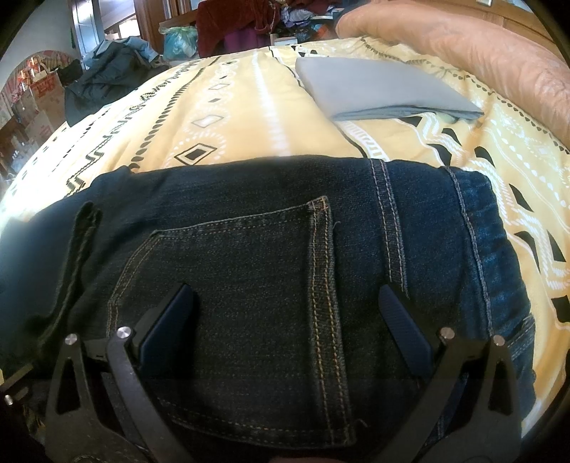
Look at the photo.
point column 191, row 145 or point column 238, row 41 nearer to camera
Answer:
Point column 191, row 145.
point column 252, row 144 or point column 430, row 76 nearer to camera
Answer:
Point column 252, row 144.
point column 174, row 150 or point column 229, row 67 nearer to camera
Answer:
Point column 174, row 150.
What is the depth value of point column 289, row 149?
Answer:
0.200m.
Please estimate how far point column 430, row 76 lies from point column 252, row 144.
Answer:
0.422m.
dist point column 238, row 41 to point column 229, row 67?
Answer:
0.810m.
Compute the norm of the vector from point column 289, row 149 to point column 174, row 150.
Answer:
0.134m.
